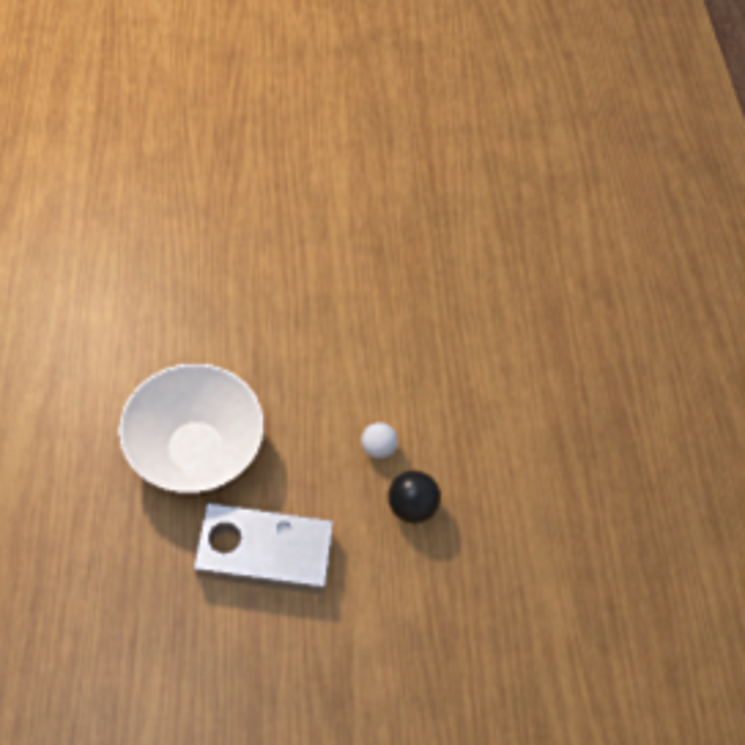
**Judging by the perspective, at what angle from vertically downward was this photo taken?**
30°

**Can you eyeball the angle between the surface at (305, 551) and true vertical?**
90°

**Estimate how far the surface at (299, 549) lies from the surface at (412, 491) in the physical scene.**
13 cm

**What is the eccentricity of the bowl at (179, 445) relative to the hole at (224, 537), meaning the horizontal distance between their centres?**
12 cm

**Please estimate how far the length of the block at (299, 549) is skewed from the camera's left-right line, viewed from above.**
6°

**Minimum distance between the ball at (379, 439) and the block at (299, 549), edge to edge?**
9 cm

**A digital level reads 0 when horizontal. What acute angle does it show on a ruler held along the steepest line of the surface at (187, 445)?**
1°

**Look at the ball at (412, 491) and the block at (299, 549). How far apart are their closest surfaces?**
6 cm

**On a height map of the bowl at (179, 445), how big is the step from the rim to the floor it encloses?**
5 cm

